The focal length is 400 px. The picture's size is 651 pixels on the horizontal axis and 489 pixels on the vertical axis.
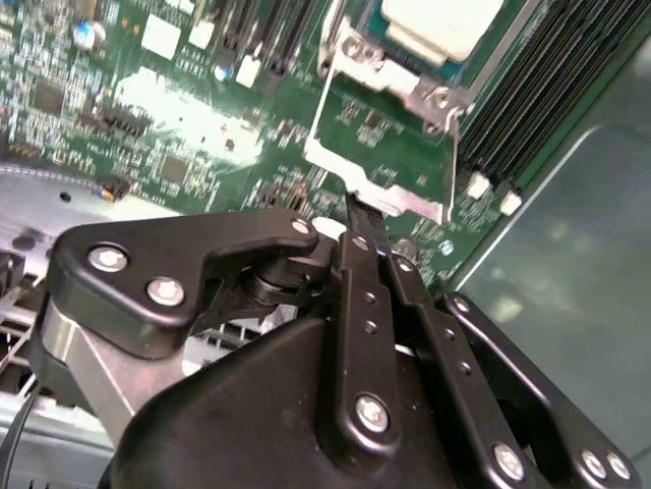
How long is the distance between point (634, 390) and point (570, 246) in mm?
65

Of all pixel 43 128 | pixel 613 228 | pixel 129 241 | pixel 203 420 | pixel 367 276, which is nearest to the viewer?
pixel 203 420

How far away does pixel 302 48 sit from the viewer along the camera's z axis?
0.168 metres

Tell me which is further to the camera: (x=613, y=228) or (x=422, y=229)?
(x=422, y=229)

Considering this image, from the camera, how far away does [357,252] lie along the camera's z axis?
0.118 m

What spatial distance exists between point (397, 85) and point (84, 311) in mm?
151

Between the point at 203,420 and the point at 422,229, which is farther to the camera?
the point at 422,229

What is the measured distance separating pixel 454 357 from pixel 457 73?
134 mm

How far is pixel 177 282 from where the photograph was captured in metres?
0.074

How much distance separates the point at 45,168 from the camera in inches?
7.99

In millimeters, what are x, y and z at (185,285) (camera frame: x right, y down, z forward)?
(-26, 8, 74)

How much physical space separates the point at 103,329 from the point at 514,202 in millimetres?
183

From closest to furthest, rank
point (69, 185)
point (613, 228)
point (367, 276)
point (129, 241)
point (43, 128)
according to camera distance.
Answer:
1. point (129, 241)
2. point (367, 276)
3. point (613, 228)
4. point (43, 128)
5. point (69, 185)

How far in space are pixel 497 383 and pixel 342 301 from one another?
0.051 m

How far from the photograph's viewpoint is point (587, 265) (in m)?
0.162

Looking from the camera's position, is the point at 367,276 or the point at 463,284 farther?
the point at 463,284

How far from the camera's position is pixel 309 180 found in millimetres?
200

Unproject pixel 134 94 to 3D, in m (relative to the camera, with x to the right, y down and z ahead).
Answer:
(-0.083, -0.065, 0.175)

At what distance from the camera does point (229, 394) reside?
6.3 centimetres

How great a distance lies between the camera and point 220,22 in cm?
15.5

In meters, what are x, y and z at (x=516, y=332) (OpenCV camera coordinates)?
(0.087, 0.041, 0.181)

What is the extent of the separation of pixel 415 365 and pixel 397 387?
2.3 cm

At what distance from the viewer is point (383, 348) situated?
0.080 metres
